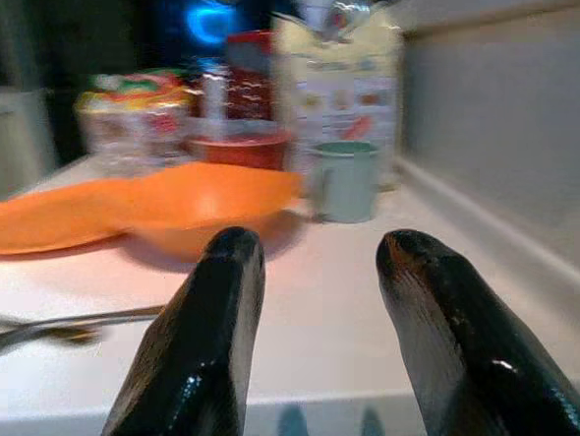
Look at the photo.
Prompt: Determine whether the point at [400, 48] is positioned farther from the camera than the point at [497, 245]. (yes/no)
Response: yes

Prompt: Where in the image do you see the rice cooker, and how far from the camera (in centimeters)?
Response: I don't see a rice cooker.

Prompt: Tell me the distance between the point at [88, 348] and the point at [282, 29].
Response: The distance is about 42.7 centimeters.

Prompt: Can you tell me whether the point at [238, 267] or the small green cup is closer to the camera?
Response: The point at [238, 267] is nearer the lens.

